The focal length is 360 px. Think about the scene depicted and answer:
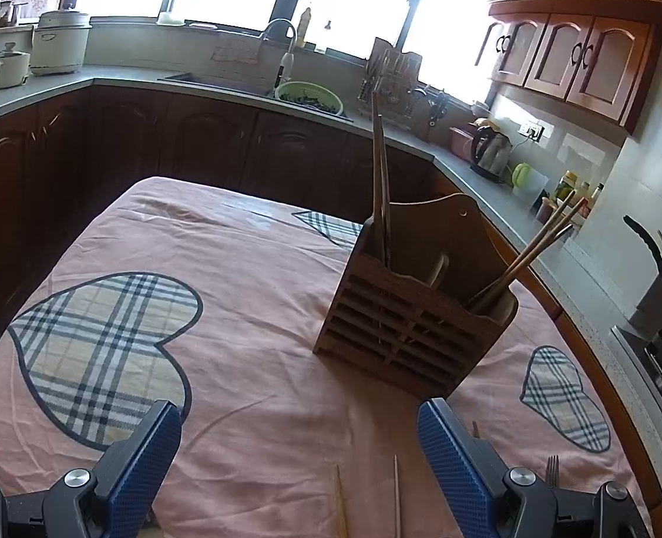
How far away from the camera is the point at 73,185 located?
1211 millimetres

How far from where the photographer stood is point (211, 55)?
1.559 metres

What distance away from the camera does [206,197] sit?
1.852 ft

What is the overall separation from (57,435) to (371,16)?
2196 millimetres

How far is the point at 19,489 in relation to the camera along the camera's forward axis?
14.2cm

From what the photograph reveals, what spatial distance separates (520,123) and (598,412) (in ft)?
6.025

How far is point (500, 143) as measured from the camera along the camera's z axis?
152.7 centimetres

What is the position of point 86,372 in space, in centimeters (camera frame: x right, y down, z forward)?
(-20.1, 8.2, 24.3)

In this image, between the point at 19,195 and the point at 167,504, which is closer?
the point at 167,504

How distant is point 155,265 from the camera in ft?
1.278

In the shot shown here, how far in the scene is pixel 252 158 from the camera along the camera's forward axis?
136.9cm

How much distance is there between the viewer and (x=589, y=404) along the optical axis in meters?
0.453

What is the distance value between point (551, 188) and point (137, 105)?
1.796 m

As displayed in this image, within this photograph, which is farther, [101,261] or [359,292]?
[101,261]

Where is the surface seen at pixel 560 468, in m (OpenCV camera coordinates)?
(0.288, 0.228, 0.329)

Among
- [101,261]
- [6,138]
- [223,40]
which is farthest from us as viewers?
[223,40]

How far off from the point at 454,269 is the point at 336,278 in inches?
7.52

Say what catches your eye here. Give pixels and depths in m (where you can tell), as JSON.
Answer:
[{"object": "grey counter", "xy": [0, 99]}, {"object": "slatted wooden utensil holder", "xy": [414, 325], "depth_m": 0.328}, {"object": "pink tablecloth", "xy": [253, 328], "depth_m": 0.362}, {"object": "fork", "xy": [551, 469], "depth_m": 0.325}]
